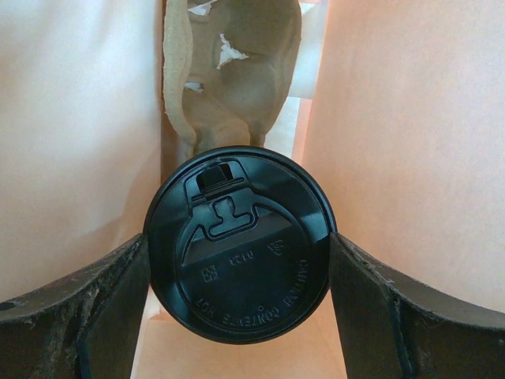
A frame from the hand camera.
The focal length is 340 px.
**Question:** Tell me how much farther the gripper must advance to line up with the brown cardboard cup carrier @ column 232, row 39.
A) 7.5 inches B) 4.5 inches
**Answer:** B

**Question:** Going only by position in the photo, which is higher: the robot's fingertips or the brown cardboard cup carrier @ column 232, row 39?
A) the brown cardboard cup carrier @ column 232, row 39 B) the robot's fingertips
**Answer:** A

